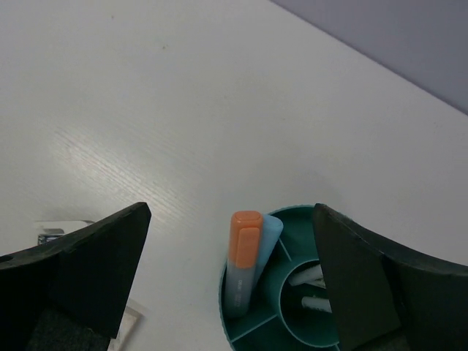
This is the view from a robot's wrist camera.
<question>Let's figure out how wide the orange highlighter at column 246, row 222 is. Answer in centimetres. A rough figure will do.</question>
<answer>Roughly 2 centimetres.</answer>
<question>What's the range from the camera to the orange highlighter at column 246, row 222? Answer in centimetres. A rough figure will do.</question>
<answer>Roughly 20 centimetres.</answer>
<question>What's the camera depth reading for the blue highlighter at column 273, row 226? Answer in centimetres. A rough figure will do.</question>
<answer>Roughly 22 centimetres.</answer>
